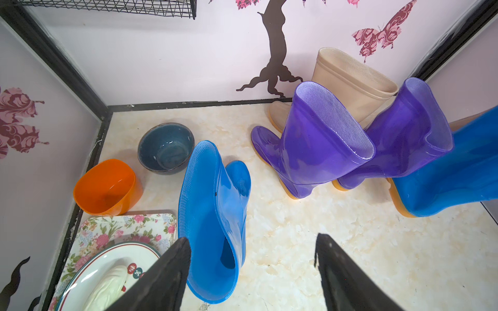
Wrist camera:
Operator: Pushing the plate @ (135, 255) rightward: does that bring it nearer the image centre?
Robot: yes
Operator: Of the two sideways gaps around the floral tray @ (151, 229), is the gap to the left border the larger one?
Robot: no
